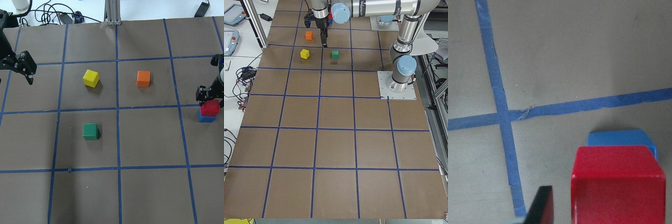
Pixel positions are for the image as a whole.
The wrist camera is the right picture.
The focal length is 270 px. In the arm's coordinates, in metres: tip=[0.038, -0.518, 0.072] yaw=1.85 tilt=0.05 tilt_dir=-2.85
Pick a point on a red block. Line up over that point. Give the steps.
Red block: pixel (618, 191)
Spot straight below the gripper: (613, 195)
Error right in the image ≈ 0.001 m
Error up in the image ≈ 0.011 m
Image right, in the arm's axes = (cos(yaw), sin(yaw)) = (cos(1.85), sin(1.85)) = (-0.276, 0.961)
Image up, in the arm's axes = (-sin(yaw), cos(yaw)) = (-0.961, -0.276)
Move = error right × image right + error up × image up = 0.001 × (-0.276, 0.961) + 0.011 × (-0.961, -0.276) = (-0.011, -0.002) m
Goal = tip + move = (0.038, -0.518) + (-0.011, -0.002) = (0.027, -0.520) m
Distance to move = √((-0.011)² + (-0.002)²) = 0.011 m
Lined up before the move (within 0.02 m)? 0.011 < 0.02, so yes
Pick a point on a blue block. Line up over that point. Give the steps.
Blue block: pixel (621, 137)
Spot straight below the gripper: (613, 195)
Error right in the image ≈ 0.010 m
Error up in the image ≈ 0.024 m
Image right, in the arm's axes = (cos(yaw), sin(yaw)) = (cos(1.85), sin(1.85)) = (-0.276, 0.961)
Image up, in the arm's axes = (-sin(yaw), cos(yaw)) = (-0.961, -0.276)
Move = error right × image right + error up × image up = 0.010 × (-0.276, 0.961) + 0.024 × (-0.961, -0.276) = (-0.026, 0.003) m
Goal = tip + move = (0.038, -0.518) + (-0.026, 0.003) = (0.012, -0.515) m
Distance to move = √((-0.026)² + 0.003²) = 0.026 m
Lined up before the move (within 0.02 m)? 0.026 ≥ 0.02, so no
